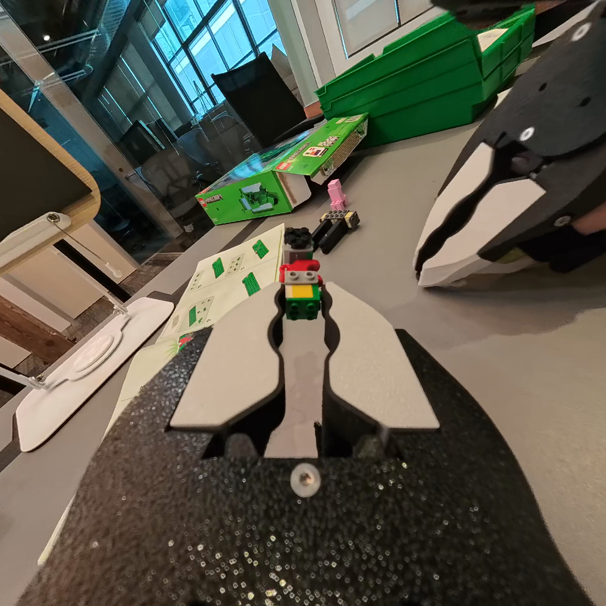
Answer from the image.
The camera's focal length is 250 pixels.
Q1. Please tell me the depth of pixel (122, 172) as seen from the camera.
A1. The camera is 325.2 cm from pixel (122, 172).

Q2. Please tell me the depth of pixel (50, 250) as seen from the camera.
A2. The camera is 280.2 cm from pixel (50, 250).

Q3. Please tell me the depth of pixel (453, 192) as seen from the camera.
A3. The camera is 17.7 cm from pixel (453, 192).

Q4. Please tell me the depth of pixel (425, 176) as seen from the camera.
A4. The camera is 33.7 cm from pixel (425, 176).

Q5. Please tell me the depth of pixel (472, 217) as seen from the camera.
A5. The camera is 15.7 cm from pixel (472, 217).

Q6. Please tell me the depth of pixel (546, 470) as seen from the camera.
A6. The camera is 10.8 cm from pixel (546, 470).

Q7. What's the depth to pixel (321, 14)?
A7. Roughly 324.4 cm from the viewpoint.

Q8. Judging from the image, how far is pixel (50, 250) from pixel (425, 176)?
A8. ~386.2 cm

